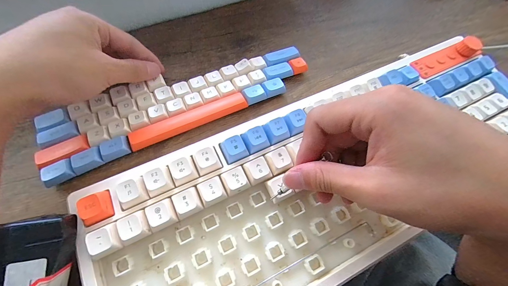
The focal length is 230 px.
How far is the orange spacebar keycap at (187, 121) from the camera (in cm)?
21.7
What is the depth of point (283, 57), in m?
0.254
